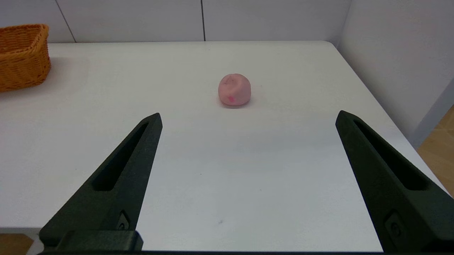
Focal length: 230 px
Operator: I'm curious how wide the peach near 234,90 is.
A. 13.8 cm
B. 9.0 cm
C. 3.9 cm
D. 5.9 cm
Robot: D
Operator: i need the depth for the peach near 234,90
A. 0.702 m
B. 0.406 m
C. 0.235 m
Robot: B
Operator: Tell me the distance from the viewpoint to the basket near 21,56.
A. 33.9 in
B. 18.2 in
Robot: B
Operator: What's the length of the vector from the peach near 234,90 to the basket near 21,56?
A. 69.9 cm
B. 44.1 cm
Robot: B
